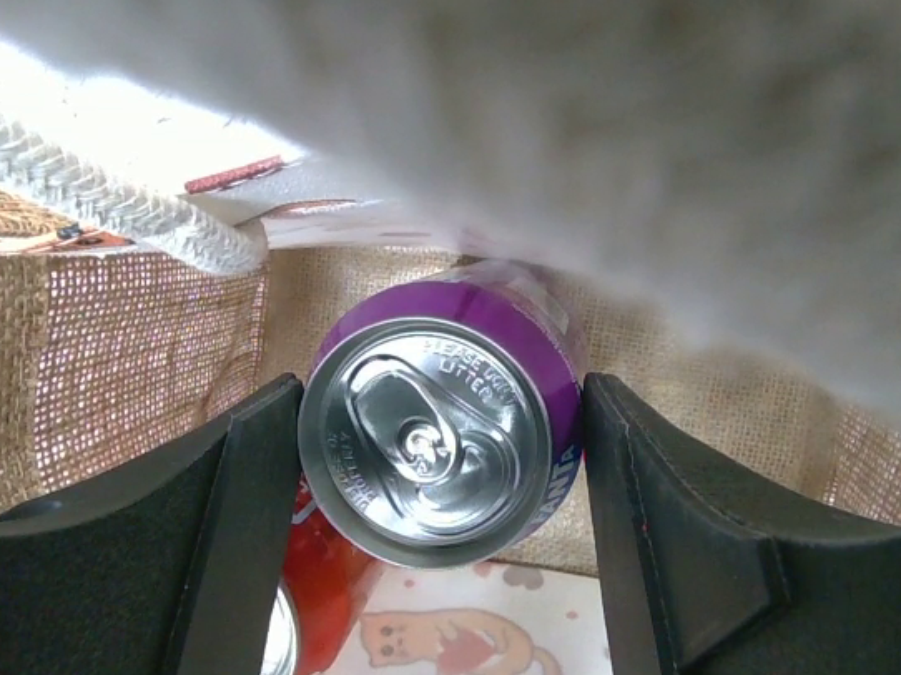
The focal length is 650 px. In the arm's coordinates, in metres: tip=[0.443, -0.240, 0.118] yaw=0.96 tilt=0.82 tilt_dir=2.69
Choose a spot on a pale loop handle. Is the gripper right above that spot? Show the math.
Pale loop handle: at (88, 183)
Spot straight below the gripper: (445, 388)
Error right in the picture ~ -0.030 m
Error up in the picture ~ 0.039 m
Picture right, in the arm's axes = (cos(yaw), sin(yaw)) = (cos(0.96), sin(0.96)) = (0.574, 0.819)
Picture up, in the arm's axes = (-sin(yaw), cos(yaw)) = (-0.819, 0.574)
Move = error right * picture right + error up * picture up = -0.030 * (0.574, 0.819) + 0.039 * (-0.819, 0.574) = (-0.049, -0.002) m
Goal = tip + move = (0.443, -0.240) + (-0.049, -0.002) = (0.394, -0.242) m
Length of the move = sqrt((-0.049)**2 + (-0.002)**2) = 0.049 m
Lined up (within 0.02 m)? 0.049 >= 0.02, so no
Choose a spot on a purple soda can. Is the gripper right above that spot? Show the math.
Purple soda can: at (438, 441)
Spot straight below the gripper: (445, 388)
Error right in the picture ~ 0.004 m
Error up in the picture ~ -0.004 m
Picture right, in the arm's axes = (cos(yaw), sin(yaw)) = (cos(0.96), sin(0.96)) = (0.574, 0.819)
Picture up, in the arm's axes = (-sin(yaw), cos(yaw)) = (-0.819, 0.574)
Move = error right * picture right + error up * picture up = 0.004 * (0.574, 0.819) + (-0.004) * (-0.819, 0.574) = (0.006, 0.001) m
Goal = tip + move = (0.443, -0.240) + (0.006, 0.001) = (0.449, -0.239) m
Length of the move = sqrt(0.006**2 + 0.001**2) = 0.006 m
Lined up (within 0.02 m)? 0.006 < 0.02, so yes
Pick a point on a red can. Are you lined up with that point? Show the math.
Red can: at (329, 591)
Spot straight below the gripper: (445, 388)
Error right in the picture ~ -0.028 m
Error up in the picture ~ -0.049 m
Picture right, in the arm's axes = (cos(yaw), sin(yaw)) = (cos(0.96), sin(0.96)) = (0.574, 0.819)
Picture up, in the arm's axes = (-sin(yaw), cos(yaw)) = (-0.819, 0.574)
Move = error right * picture right + error up * picture up = -0.028 * (0.574, 0.819) + (-0.049) * (-0.819, 0.574) = (0.024, -0.051) m
Goal = tip + move = (0.443, -0.240) + (0.024, -0.051) = (0.467, -0.291) m
Length of the move = sqrt(0.024**2 + (-0.051)**2) = 0.056 m
Lined up (within 0.02 m)? 0.056 >= 0.02, so no
